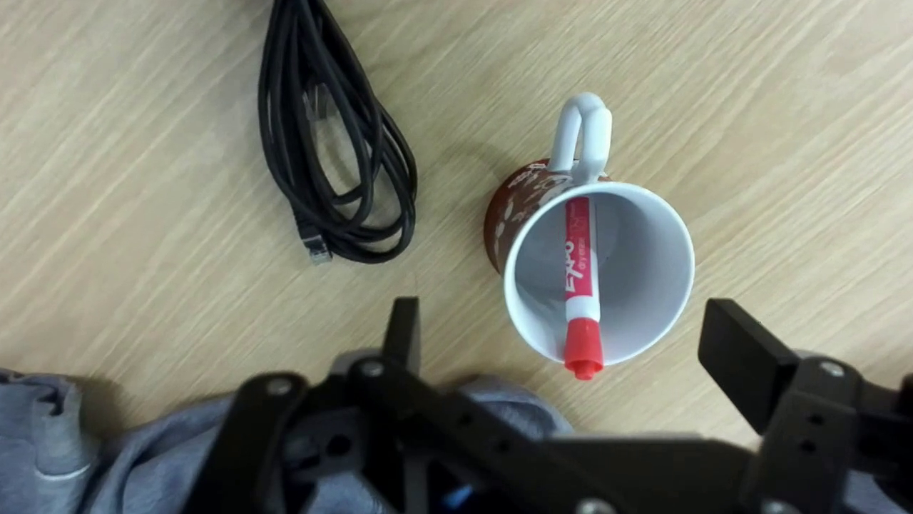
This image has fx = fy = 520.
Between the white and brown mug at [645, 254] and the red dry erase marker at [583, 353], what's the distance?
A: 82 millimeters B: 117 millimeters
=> A: 82 millimeters
